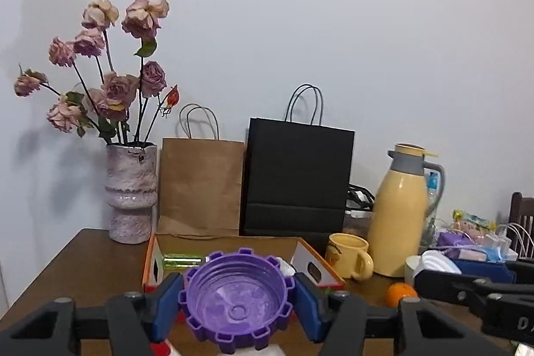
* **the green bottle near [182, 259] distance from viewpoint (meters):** 0.657
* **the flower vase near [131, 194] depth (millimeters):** 718
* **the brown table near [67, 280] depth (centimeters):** 54.5
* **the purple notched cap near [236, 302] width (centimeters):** 4.9
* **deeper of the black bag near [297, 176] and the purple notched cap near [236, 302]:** black bag
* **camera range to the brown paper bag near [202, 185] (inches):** 31.0
